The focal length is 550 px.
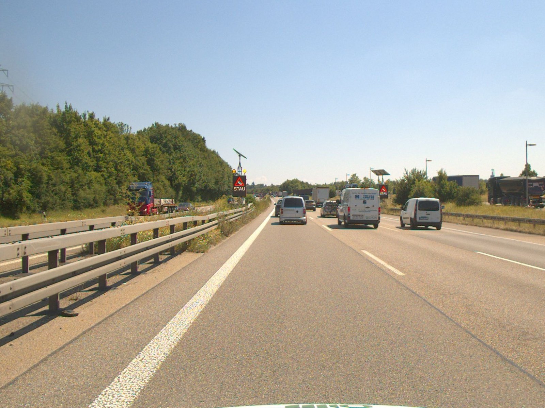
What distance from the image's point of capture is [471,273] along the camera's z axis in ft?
38.5

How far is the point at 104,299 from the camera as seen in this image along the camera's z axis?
8.71 m

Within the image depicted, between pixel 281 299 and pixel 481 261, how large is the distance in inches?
307

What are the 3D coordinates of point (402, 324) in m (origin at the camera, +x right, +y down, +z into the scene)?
(1.61, 1.44, 6.79)

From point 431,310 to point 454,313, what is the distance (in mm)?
332

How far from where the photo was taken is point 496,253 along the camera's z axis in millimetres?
16626

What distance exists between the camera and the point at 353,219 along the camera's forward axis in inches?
1211

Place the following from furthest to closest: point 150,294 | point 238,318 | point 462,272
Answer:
point 462,272 → point 150,294 → point 238,318

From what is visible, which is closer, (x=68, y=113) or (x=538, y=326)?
(x=538, y=326)

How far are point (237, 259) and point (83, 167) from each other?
66.2 metres

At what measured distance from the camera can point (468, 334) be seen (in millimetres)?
6289

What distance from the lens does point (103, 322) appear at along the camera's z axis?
22.9 feet

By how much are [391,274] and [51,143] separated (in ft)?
207

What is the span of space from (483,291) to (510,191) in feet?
197

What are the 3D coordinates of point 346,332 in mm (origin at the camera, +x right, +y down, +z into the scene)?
(879, 1448, 6472)

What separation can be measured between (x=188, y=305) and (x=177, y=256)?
719cm

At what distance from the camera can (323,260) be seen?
14160mm

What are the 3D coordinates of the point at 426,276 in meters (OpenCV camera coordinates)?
(3.20, 1.43, 11.26)

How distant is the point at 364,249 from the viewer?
58.2 feet

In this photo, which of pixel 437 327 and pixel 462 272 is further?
pixel 462 272

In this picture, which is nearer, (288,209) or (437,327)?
(437,327)

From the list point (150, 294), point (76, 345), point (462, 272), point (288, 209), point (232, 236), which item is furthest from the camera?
point (288, 209)

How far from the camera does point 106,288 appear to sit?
947 centimetres
